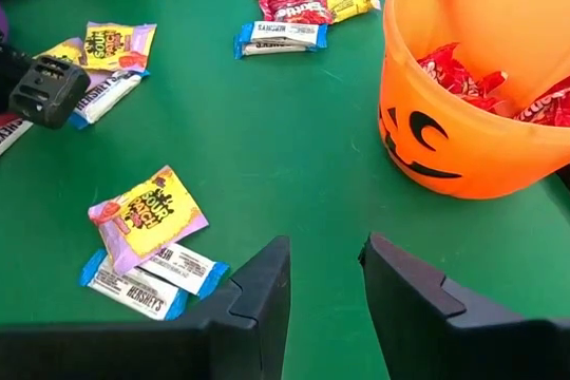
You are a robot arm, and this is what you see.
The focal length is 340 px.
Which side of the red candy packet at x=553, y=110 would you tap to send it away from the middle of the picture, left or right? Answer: Left
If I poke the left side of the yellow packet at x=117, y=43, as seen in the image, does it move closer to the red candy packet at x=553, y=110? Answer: Yes
